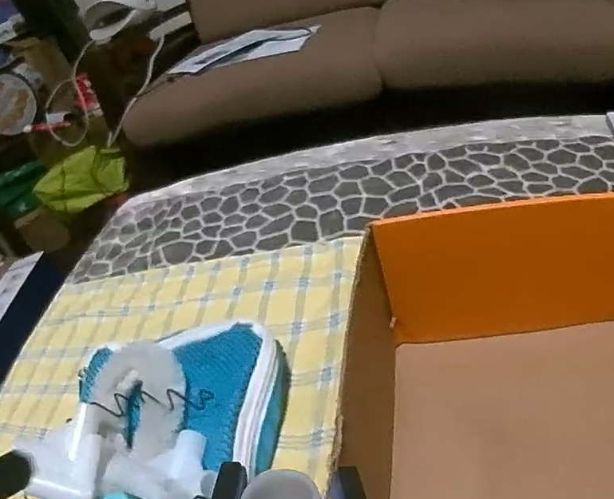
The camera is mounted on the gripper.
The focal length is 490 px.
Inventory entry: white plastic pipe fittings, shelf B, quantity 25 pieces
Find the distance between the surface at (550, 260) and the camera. 25.5 cm.
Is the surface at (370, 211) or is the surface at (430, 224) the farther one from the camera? The surface at (370, 211).
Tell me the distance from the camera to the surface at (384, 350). 26.7 cm.
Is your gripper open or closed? It looks at least partly open, as there is a gap between the two dark fingertips at the bottom edge.
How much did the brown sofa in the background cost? Can't tell from the photo.
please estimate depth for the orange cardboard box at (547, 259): 25.5 cm.
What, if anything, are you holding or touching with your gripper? There seems to be a pale, rounded object between the dark fingertips at the bottom edge, but I can't tell for certain whether they are gripping it.
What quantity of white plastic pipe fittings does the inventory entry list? 25 pieces
